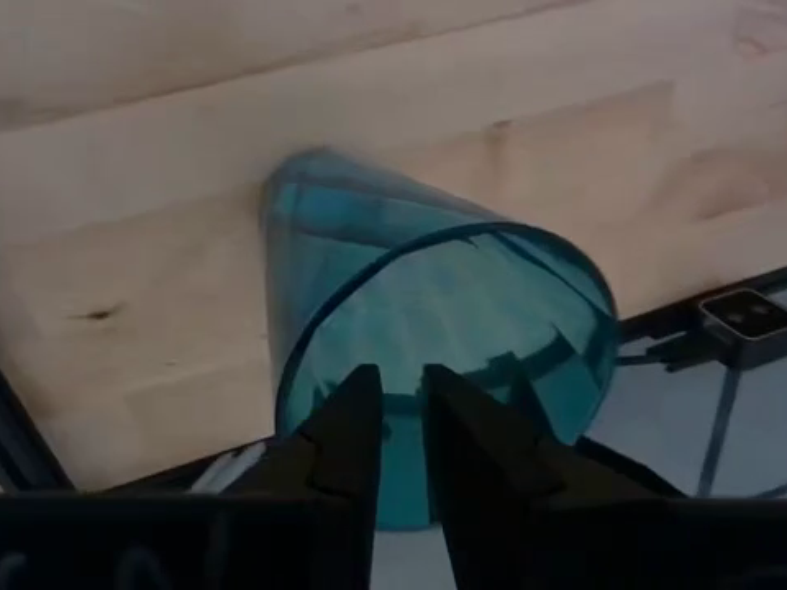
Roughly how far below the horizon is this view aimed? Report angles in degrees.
56
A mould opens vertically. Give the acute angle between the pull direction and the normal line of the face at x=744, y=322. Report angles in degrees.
82
